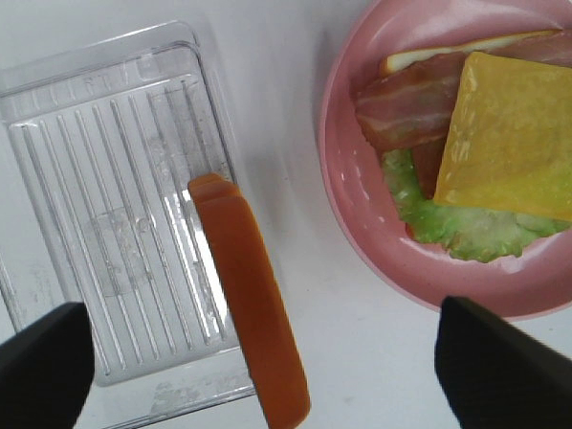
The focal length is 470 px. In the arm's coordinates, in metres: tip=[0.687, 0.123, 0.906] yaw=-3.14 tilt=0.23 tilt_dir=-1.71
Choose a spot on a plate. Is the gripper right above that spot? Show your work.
Plate: at (526, 286)
Spot straight below the gripper: (258, 285)
Error right in the picture ≈ 0.168 m
Error up in the picture ≈ -0.035 m
Picture right, in the arm's axes = (cos(yaw), sin(yaw)) = (cos(-3.14), sin(-3.14)) = (-1.000, -0.002)
Picture up, in the arm's axes = (-sin(yaw), cos(yaw)) = (0.002, -1.000)
Move = error right × picture right + error up × picture up = 0.168 × (-1.000, -0.002) + (-0.035) × (0.002, -1.000) = (-0.168, 0.035) m
Goal = tip + move = (0.687, 0.123) + (-0.168, 0.035) = (0.519, 0.158) m
Distance to move = √((-0.168)² + 0.035²) = 0.172 m
Lined up (within 0.02 m)? 0.172 ≥ 0.02, so no
